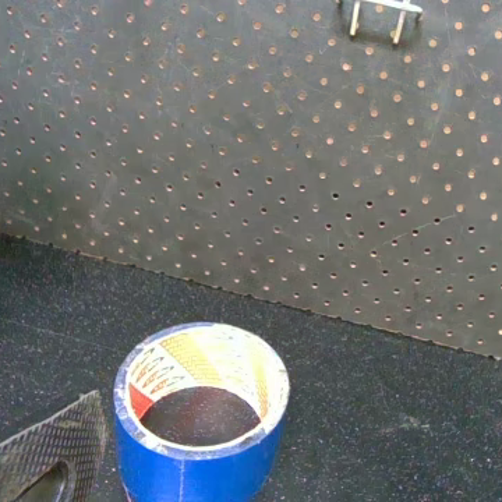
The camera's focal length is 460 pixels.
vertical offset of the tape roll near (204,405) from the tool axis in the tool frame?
Move the gripper 5.6 in down.
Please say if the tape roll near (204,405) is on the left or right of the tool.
The tape roll near (204,405)? left.
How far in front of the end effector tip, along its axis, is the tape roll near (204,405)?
Estimated 5.1 in.
